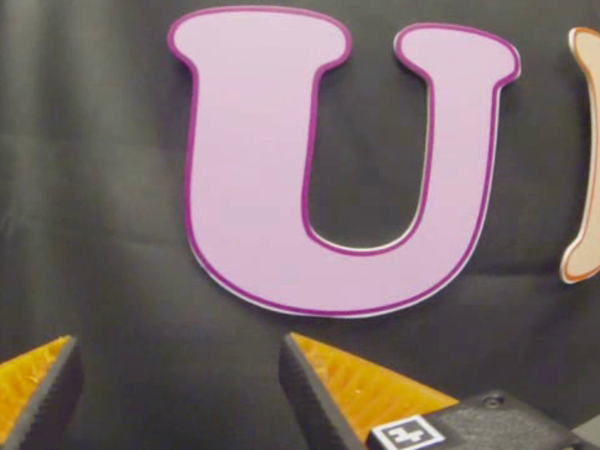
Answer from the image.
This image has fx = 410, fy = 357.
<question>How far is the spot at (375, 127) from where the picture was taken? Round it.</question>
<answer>0.34 m</answer>
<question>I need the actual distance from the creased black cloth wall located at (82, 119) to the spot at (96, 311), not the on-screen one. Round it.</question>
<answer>0.21 m</answer>
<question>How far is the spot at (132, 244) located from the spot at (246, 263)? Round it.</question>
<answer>0.11 m</answer>
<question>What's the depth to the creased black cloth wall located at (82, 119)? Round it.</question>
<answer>0.32 m</answer>
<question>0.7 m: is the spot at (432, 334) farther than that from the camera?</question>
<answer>no</answer>
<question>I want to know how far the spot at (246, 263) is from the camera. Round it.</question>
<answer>0.36 m</answer>
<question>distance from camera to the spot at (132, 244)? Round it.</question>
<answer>0.35 m</answer>
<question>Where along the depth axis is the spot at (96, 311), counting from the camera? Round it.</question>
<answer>0.34 m</answer>
